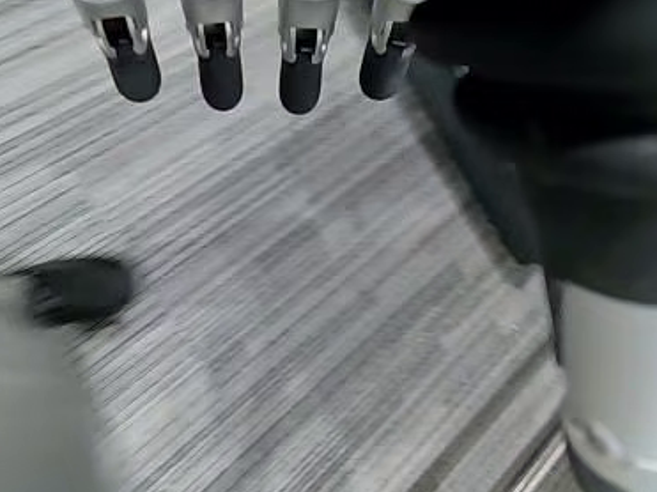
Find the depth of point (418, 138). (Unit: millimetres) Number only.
804
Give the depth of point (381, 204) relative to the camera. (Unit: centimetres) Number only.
76.5
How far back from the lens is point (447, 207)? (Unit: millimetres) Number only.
814
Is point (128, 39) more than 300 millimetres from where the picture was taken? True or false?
false
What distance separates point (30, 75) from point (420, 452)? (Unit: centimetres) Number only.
66.1
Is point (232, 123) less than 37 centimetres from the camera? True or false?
false
